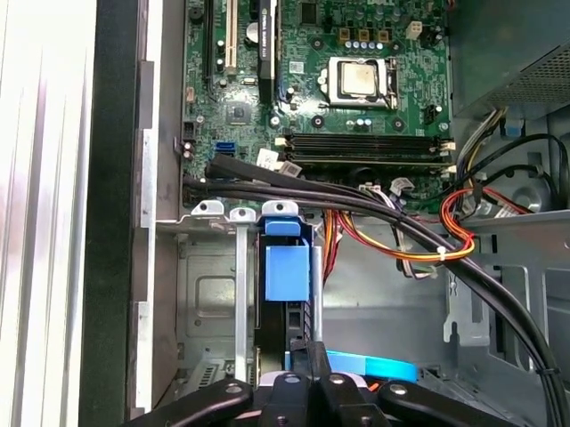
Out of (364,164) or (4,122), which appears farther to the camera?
(4,122)

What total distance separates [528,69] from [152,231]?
273 mm

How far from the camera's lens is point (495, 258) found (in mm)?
265

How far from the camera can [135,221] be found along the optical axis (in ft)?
0.492

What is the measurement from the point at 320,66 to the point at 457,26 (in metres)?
0.137

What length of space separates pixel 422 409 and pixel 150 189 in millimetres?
132

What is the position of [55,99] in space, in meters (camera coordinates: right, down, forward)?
(-0.212, -0.110, 0.321)

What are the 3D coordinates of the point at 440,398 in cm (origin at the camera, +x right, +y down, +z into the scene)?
(4.5, 5.3, 10.2)

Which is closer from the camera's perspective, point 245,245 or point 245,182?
point 245,245

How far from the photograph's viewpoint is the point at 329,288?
0.322 metres

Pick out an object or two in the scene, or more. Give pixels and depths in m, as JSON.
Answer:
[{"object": "motherboard", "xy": [303, 80], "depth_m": 0.320}, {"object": "disk", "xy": [287, 294], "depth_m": 0.163}]

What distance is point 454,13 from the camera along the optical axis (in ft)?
1.085

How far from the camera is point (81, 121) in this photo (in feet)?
1.055

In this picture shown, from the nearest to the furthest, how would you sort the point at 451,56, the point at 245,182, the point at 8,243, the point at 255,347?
the point at 255,347 < the point at 245,182 < the point at 8,243 < the point at 451,56

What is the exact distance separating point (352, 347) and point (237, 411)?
0.240m

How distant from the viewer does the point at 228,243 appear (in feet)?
1.035

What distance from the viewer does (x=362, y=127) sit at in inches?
12.55

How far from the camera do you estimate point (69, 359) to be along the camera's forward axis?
0.303 meters
